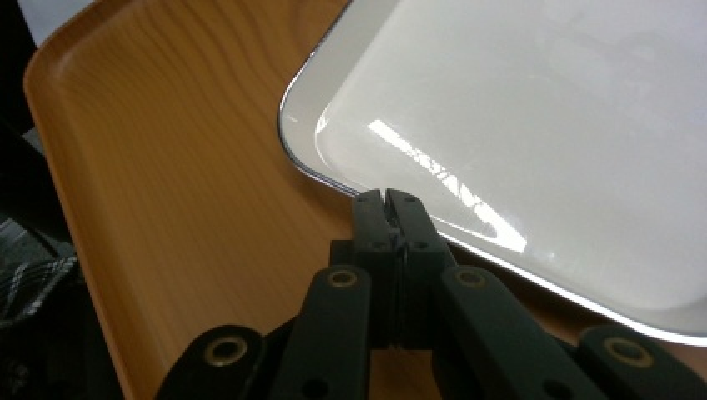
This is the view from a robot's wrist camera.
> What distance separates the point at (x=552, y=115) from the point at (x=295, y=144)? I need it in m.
0.09 metres.
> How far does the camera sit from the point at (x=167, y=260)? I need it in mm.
145 millimetres.
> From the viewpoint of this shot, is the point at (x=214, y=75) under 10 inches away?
Yes.
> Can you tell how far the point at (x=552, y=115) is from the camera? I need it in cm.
11 centimetres.
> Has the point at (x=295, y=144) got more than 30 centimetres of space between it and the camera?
No.
